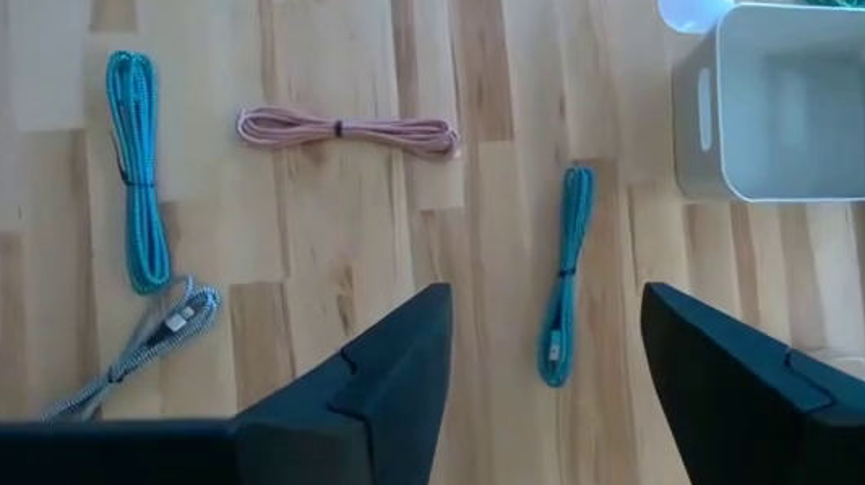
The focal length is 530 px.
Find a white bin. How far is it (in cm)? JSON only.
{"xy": [813, 120], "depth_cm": 45.5}
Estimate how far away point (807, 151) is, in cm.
45.2
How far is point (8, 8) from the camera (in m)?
0.37
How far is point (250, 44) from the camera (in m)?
0.39
